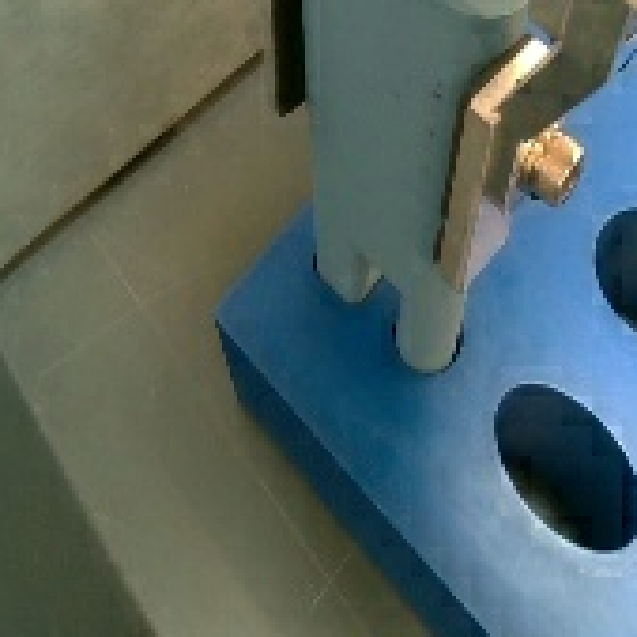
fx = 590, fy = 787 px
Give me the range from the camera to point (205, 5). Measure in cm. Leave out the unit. 31.1
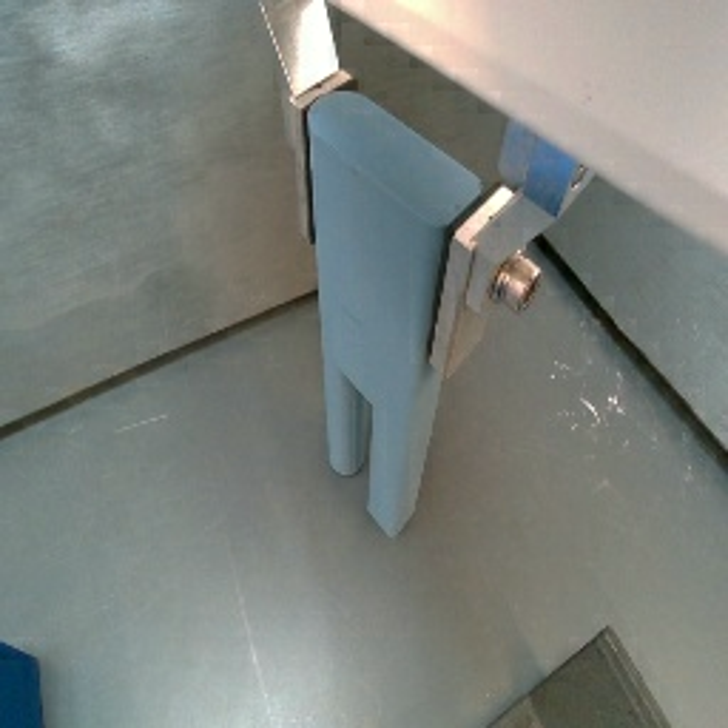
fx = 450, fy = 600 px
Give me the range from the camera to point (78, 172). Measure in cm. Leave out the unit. 24.9
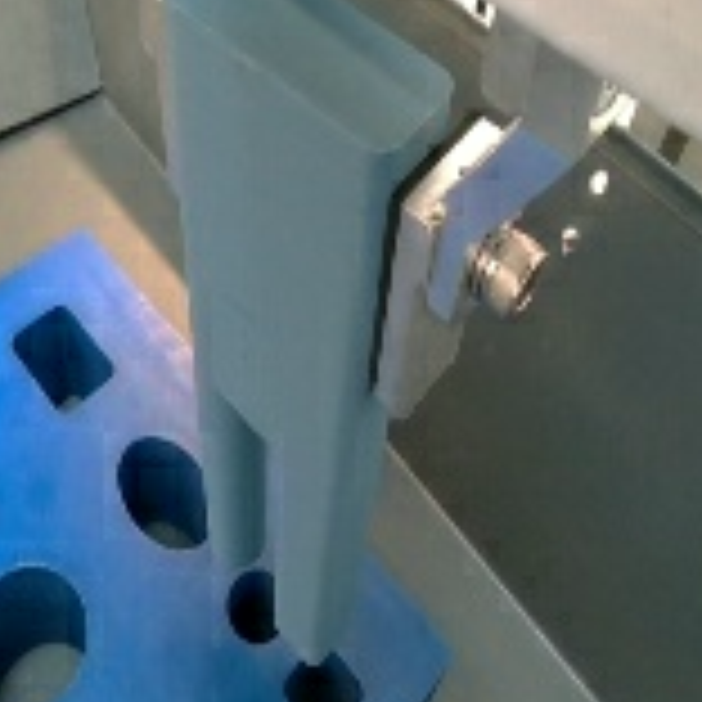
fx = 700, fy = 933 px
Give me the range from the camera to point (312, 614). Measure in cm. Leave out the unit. 18.8
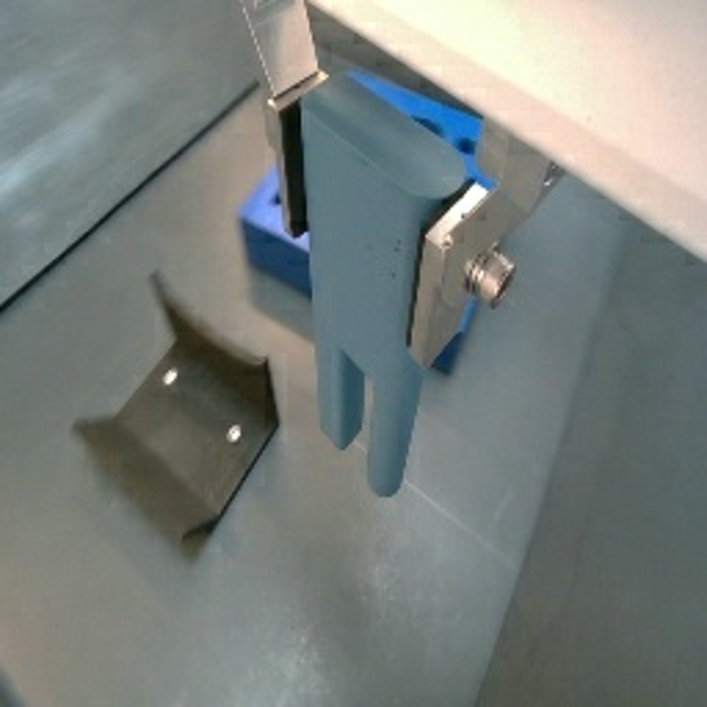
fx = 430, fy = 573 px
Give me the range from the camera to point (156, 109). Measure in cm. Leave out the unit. 52.1
